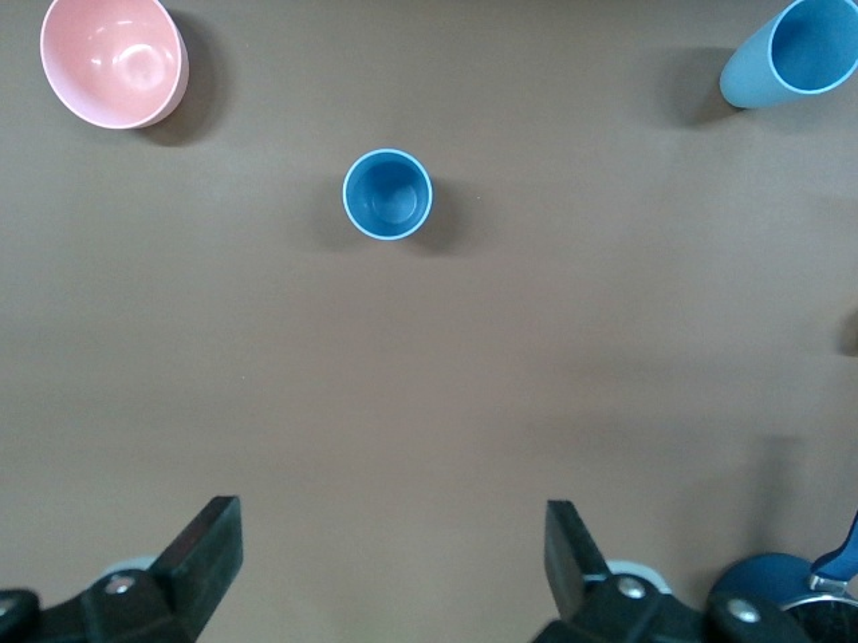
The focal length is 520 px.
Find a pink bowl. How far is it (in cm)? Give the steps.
Position in the image: (111, 60)
Endpoints: (43, 64), (188, 64)
Size in the image = 188 - 43 = 145 px
Real size ≈ 13.6 cm
Depth = focal length * real size / size in the image = 520 * 13.6 / 145 = 48.8 cm
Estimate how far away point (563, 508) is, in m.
0.138
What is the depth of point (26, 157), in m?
0.565
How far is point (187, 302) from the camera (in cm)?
58.9
